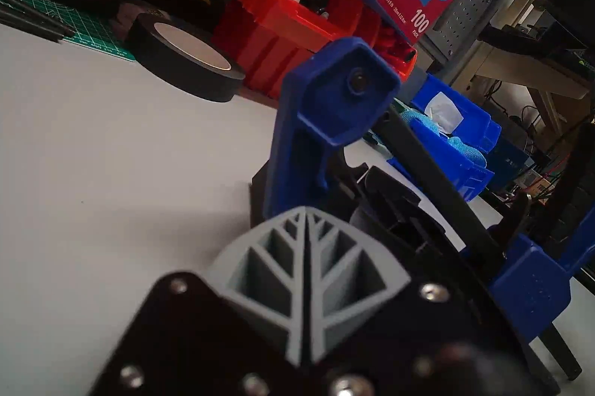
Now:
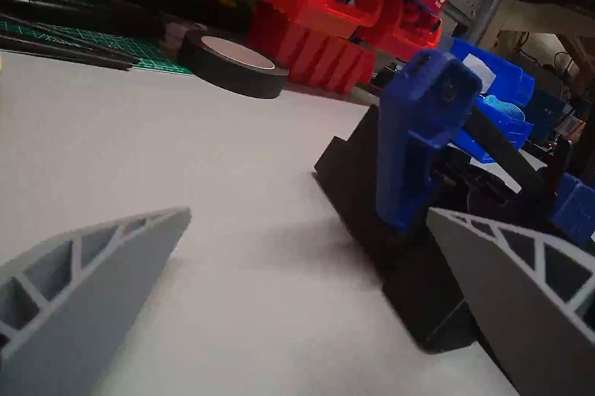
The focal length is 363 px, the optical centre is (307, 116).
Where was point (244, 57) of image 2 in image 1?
[197, 52]
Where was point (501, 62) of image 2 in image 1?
[471, 105]
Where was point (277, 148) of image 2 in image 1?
[209, 157]
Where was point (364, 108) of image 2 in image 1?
hidden
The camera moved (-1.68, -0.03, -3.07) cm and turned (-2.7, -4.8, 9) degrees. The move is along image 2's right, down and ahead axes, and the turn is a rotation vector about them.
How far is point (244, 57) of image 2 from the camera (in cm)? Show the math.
In image 1: (197, 52)
Lens distortion: small
Corrected for the turn = (197, 52) rotated by (2.7, 4.8, -9) degrees = (219, 51)
Parallax in x = 219 − 244 = -25 px
Pixels from centre = 219 − 307 = -88 px
Depth = (focal length × move right − pixels from centre × move ahead) / parallax = (363 × (-1.68) − (-88) × (-3.07)) / (-25) = (-609.84 − 270.16) / (-25) = -880 / (-25) = 35.2 cm
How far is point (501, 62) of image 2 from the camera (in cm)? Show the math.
In image 1: (471, 105)
Lens distortion: small
Corrected for the turn = (471, 105) rotated by (2.7, 4.8, -9) degrees = (504, 58)
Parallax in y = 58 − 62 = -4 px, too small to triangulate
Depth ≈ 71.7 cm
